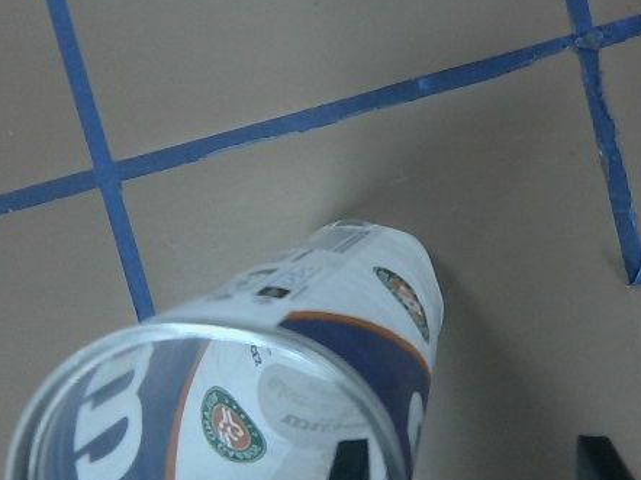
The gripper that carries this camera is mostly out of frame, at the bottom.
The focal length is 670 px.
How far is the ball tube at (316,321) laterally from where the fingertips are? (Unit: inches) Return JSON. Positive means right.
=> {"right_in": -1.6}
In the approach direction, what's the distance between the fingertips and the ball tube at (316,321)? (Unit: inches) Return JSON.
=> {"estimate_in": 0.9}
